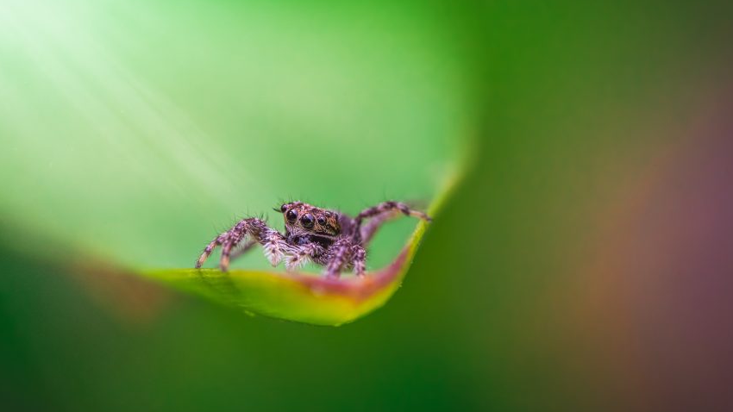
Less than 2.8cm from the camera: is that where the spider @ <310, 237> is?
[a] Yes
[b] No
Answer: b
